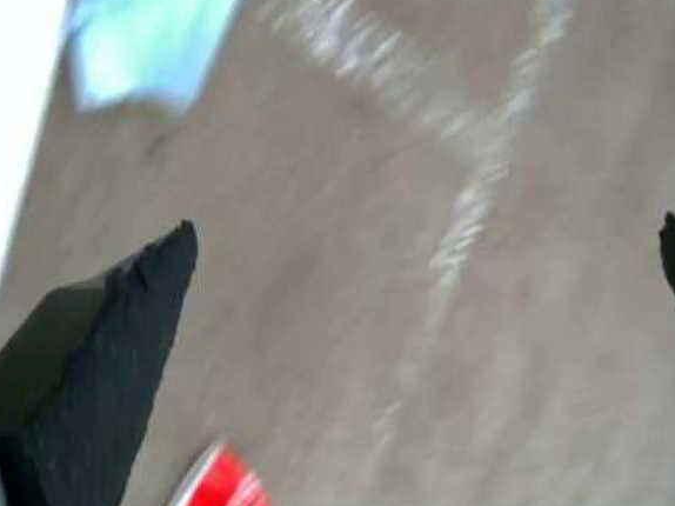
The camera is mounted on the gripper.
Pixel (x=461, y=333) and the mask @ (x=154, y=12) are 45.2 centimeters apart.
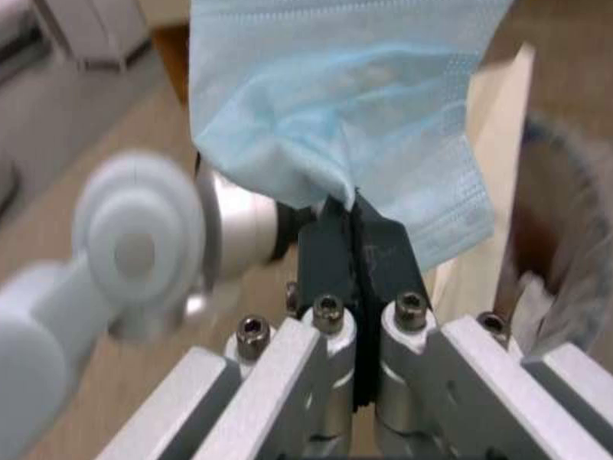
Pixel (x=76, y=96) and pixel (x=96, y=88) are 12.7 centimeters apart.
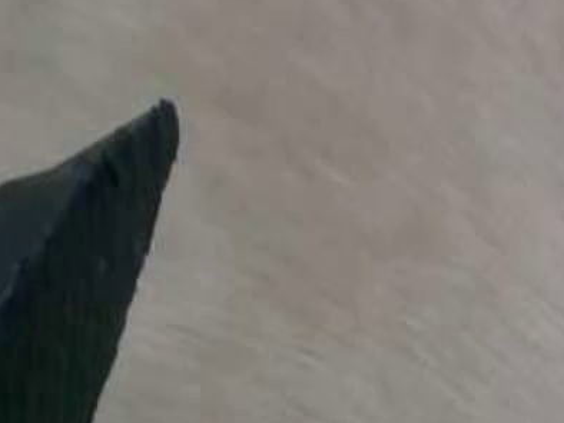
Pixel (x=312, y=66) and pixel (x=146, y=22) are 9.9 centimeters apart.
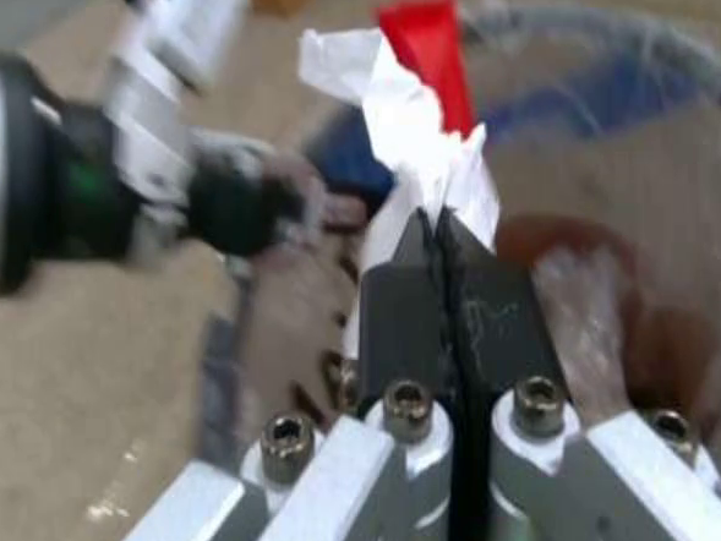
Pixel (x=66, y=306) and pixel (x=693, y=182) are 84.4 centimeters apart.
